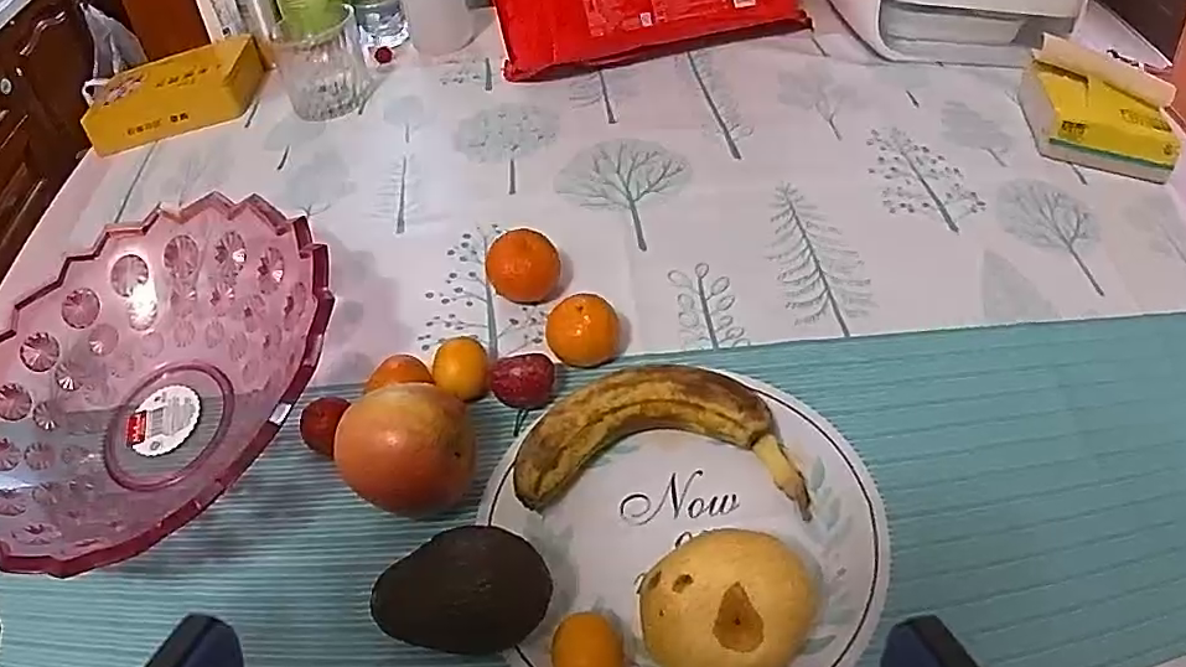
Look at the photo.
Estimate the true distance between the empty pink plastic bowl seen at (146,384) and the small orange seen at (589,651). 34.4 cm
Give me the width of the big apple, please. 6.8 cm
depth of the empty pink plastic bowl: 45.2 cm
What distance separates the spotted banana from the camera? 38.4 cm
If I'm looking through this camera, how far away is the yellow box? 62.6 cm
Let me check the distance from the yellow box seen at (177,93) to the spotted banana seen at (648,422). 57.4 cm
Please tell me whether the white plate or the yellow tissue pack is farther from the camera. The yellow tissue pack
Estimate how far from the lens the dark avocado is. 30.6 cm
